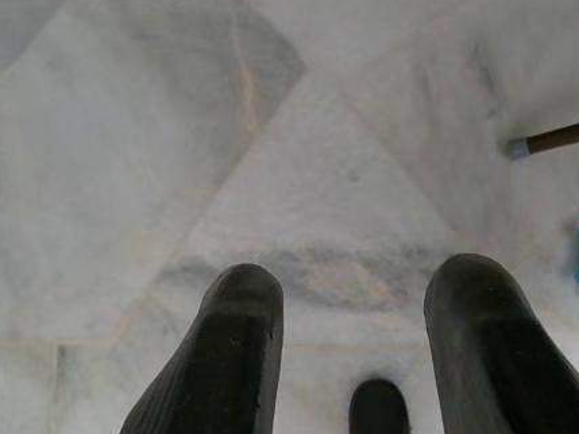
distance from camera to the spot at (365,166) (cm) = 66.5
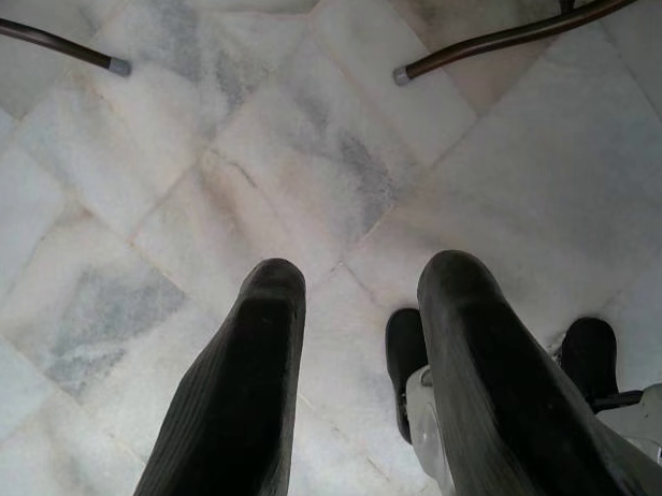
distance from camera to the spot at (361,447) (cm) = 63.0
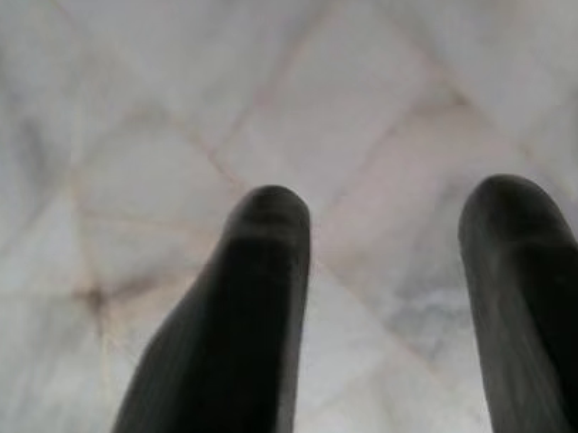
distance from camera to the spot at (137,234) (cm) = 68.6
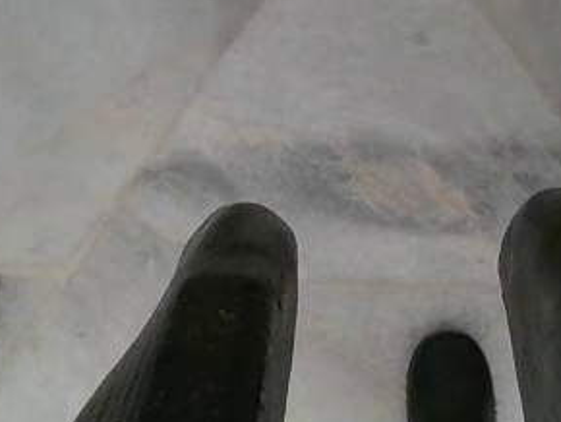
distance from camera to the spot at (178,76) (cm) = 66.1
